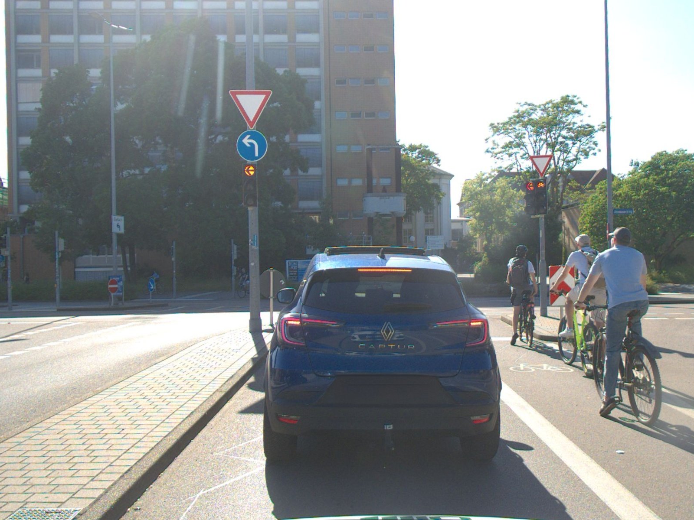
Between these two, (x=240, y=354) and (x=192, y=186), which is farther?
(x=192, y=186)

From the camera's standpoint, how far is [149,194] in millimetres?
49220

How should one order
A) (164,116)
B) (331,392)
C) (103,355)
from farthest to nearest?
(164,116), (103,355), (331,392)

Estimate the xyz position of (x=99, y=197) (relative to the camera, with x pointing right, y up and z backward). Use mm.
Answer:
(-17285, 4188, -49763)

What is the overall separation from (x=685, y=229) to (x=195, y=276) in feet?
120

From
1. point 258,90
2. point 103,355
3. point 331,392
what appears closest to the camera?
point 331,392

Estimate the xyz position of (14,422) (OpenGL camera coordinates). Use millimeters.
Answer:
(-3155, -1474, -6821)

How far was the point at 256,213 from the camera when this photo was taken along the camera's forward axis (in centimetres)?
5274

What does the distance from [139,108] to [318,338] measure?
5102 centimetres

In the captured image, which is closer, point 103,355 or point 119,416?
point 119,416

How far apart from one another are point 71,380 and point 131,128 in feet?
145

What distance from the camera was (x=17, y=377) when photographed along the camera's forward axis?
974cm

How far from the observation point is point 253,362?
957 centimetres

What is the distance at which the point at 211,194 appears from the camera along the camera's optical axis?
53.7 meters

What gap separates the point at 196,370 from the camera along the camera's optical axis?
8.94m

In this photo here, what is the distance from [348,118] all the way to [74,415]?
75.1 m

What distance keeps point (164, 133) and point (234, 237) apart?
347 inches

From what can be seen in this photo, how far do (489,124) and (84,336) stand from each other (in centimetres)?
5762

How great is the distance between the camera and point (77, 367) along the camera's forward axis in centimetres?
1053

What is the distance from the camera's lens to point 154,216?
49.7m

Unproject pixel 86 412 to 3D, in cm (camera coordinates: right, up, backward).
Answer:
(-239, -134, -658)

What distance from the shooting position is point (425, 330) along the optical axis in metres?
4.78
